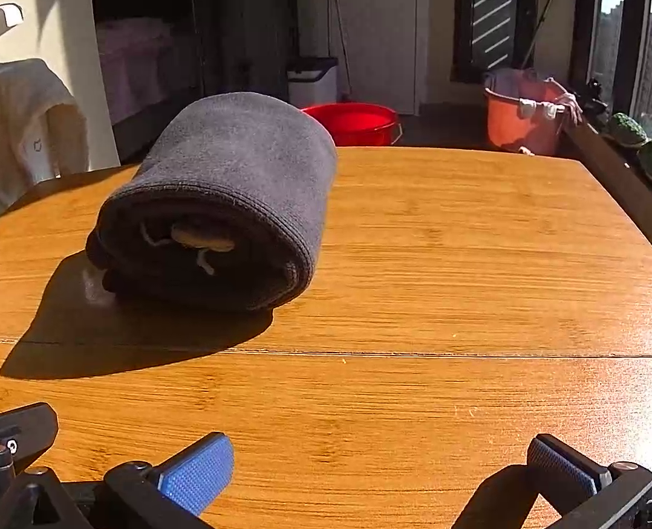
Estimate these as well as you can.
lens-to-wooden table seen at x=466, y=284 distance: 23 centimeters
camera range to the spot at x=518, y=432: 15 centimeters
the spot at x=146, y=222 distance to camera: 20 centimeters
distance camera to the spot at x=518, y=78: 209 centimeters
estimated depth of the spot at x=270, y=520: 13 centimeters
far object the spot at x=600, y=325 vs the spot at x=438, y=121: the spot at x=438, y=121
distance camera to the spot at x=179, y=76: 212 centimeters
